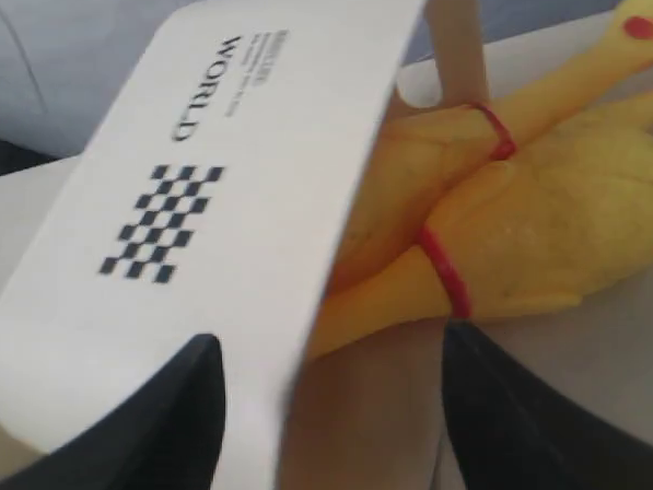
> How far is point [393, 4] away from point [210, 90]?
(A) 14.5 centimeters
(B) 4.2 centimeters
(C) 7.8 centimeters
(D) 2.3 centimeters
C
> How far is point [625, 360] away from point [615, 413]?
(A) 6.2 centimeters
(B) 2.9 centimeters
B
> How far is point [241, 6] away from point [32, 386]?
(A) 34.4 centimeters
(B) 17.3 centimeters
B
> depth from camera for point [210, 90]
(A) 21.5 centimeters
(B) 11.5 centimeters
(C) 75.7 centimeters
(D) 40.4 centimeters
A
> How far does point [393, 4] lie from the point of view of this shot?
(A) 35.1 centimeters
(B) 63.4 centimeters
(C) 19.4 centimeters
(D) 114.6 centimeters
C
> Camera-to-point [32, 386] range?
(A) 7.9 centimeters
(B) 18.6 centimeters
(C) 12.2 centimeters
B
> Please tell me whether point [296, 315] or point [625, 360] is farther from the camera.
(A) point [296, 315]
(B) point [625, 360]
B
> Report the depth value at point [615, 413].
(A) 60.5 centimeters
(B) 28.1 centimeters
B
